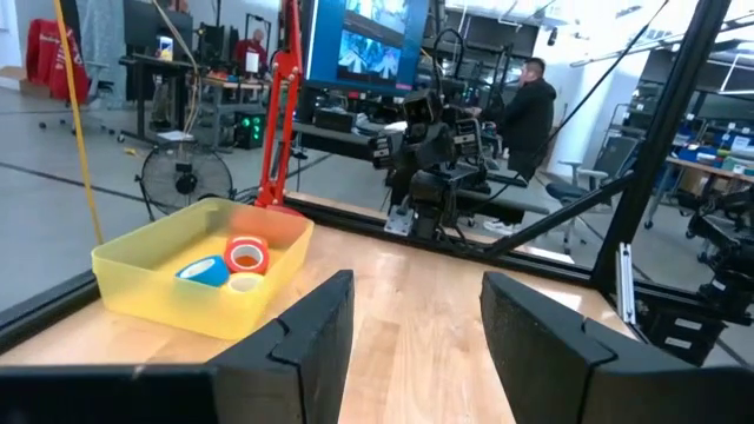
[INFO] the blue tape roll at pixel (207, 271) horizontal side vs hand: left
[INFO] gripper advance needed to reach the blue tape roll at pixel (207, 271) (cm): 31.2
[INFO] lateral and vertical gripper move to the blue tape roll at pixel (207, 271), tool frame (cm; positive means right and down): [-22.0, 16.5]
